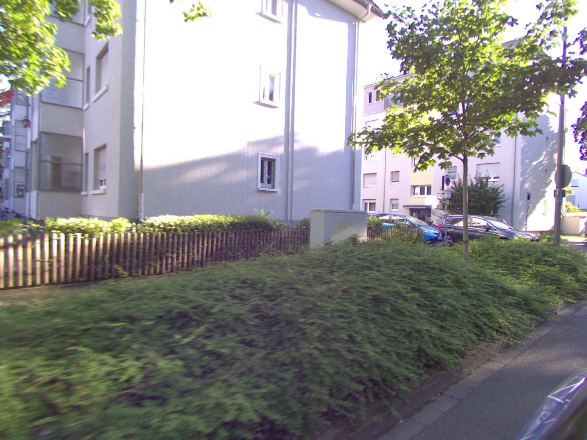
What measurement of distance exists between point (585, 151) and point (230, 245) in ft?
114

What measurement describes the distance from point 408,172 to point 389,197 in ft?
10.2

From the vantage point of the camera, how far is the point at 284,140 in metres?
13.8

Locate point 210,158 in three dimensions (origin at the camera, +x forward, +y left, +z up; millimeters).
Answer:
(11629, 2715, 1920)

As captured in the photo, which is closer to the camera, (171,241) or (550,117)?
(171,241)

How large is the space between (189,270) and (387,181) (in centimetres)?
3341

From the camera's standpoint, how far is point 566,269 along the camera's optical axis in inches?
321

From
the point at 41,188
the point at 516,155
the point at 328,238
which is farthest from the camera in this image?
the point at 516,155

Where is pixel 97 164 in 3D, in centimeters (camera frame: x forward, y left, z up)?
(1212, 681, 185)

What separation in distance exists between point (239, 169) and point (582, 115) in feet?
122

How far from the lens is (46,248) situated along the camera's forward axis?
562 centimetres

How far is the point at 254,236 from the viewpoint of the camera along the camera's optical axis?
28.5ft

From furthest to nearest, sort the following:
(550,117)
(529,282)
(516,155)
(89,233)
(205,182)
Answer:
1. (550,117)
2. (516,155)
3. (205,182)
4. (529,282)
5. (89,233)

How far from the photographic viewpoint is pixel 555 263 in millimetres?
8326

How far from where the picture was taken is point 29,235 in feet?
18.3

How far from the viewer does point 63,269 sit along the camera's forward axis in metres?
5.83

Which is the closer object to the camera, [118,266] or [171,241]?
[118,266]

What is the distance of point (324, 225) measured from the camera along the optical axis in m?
5.73

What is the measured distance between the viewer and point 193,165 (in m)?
11.2

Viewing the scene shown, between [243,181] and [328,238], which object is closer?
[328,238]

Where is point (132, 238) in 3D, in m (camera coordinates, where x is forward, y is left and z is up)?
(6.69, 3.05, -0.35)

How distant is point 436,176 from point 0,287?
34.5 m

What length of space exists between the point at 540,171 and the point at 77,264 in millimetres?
36075
